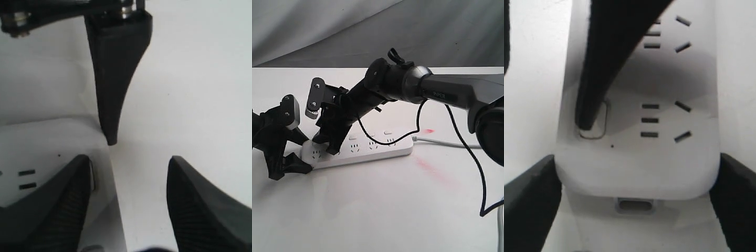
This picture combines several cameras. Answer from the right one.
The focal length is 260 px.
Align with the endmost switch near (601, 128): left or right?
left
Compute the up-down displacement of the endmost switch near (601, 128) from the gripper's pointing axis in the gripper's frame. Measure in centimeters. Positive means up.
3.0
